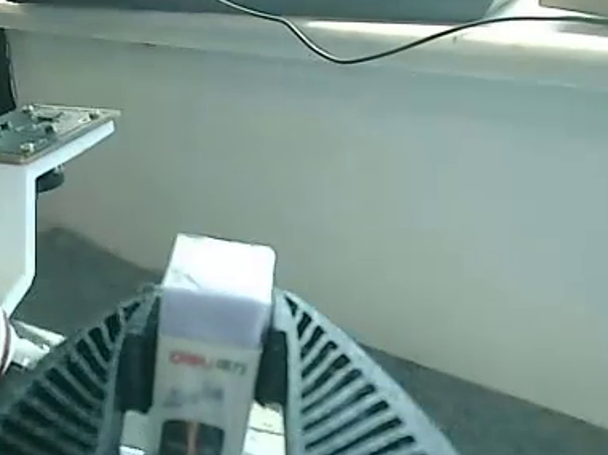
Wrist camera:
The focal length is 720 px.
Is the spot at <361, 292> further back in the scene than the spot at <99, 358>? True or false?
True
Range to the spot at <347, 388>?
About 10.3 cm
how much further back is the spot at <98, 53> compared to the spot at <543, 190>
About 18.0 cm
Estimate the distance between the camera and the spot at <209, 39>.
About 54.9 cm
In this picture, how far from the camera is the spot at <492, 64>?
About 43.7 cm
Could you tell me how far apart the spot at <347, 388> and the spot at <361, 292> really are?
About 50.0 cm
